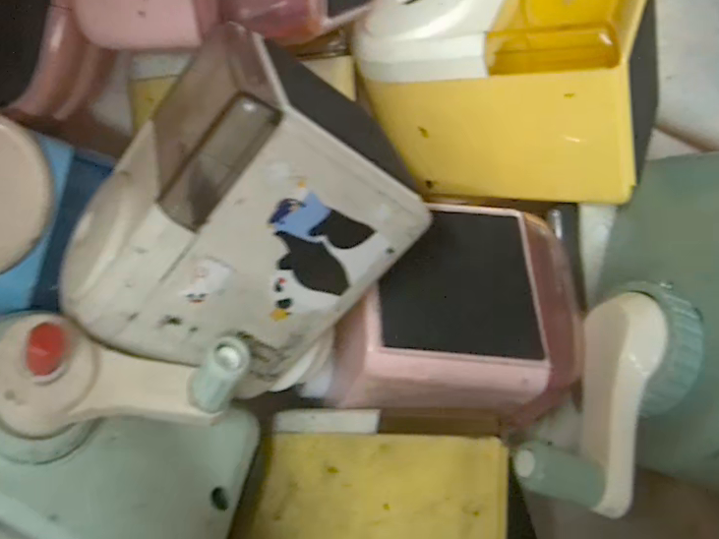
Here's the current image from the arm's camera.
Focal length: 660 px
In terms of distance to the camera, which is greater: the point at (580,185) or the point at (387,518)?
point at (580,185)
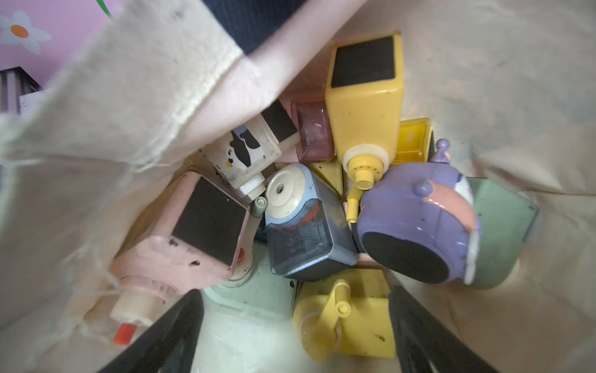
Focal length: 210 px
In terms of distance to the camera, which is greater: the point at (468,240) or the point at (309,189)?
point at (309,189)
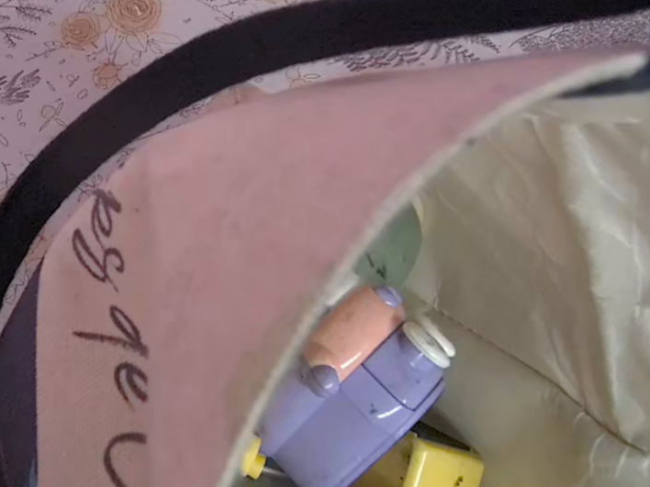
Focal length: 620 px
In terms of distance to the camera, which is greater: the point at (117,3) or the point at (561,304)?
point at (117,3)
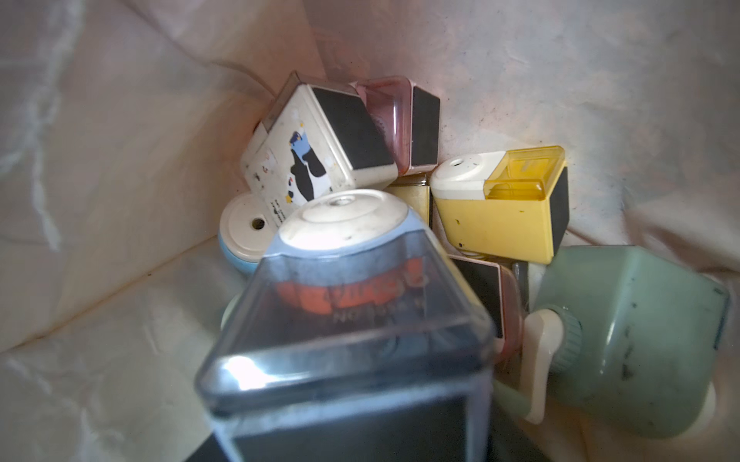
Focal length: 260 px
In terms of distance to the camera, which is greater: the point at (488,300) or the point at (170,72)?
point at (488,300)
